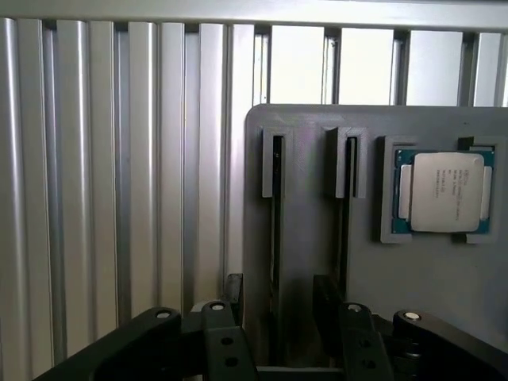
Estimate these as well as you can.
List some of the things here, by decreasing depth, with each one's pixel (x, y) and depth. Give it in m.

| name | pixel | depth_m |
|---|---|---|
| silver CPU processor | [441, 192] | 0.162 |
| gray plastic tray | [337, 182] | 0.155 |

